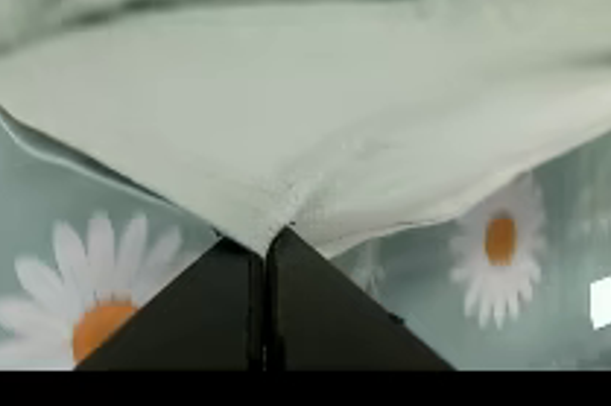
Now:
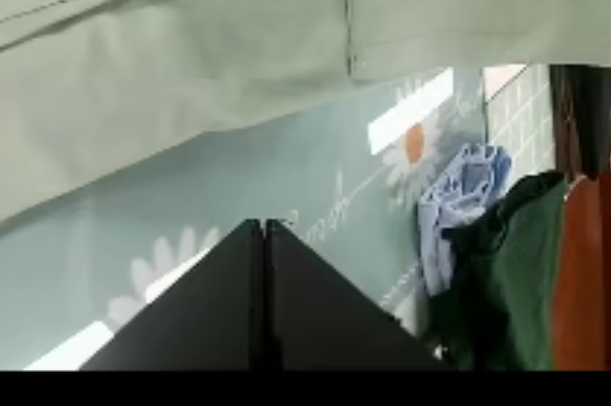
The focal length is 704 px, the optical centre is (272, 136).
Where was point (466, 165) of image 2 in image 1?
out of view
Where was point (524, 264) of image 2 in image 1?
out of view
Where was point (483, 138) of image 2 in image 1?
out of view
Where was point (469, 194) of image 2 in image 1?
out of view
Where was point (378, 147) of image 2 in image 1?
out of view
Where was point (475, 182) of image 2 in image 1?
out of view
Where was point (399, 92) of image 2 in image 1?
out of view
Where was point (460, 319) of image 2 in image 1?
out of view
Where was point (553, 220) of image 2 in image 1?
out of view
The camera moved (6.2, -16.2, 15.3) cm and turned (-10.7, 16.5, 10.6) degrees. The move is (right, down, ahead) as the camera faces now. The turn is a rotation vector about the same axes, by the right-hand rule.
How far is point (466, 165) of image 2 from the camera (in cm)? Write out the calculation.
Match in image 1: out of view, so can't triangulate
Depth ≈ 70.5 cm
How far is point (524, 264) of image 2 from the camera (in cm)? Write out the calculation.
Match in image 1: out of view, so can't triangulate
Depth ≈ 65.7 cm
